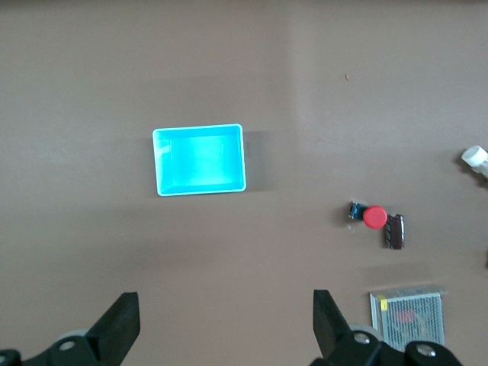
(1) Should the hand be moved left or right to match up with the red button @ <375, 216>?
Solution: right
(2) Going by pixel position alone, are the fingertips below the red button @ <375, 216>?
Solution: yes
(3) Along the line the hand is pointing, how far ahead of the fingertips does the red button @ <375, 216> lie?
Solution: 30.9 cm
